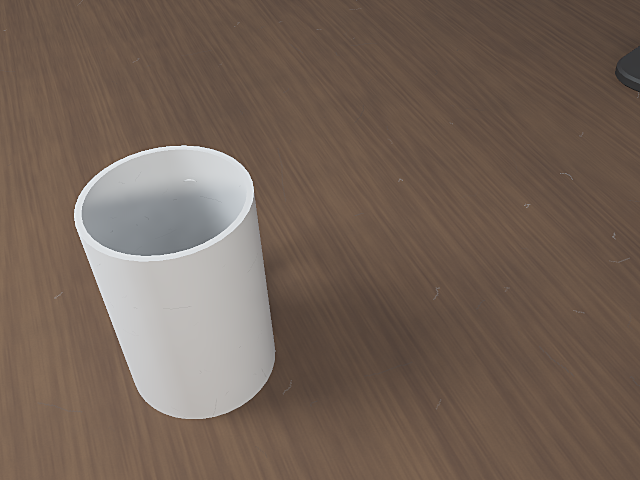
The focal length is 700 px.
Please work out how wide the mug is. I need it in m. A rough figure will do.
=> 0.07
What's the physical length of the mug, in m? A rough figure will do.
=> 0.13
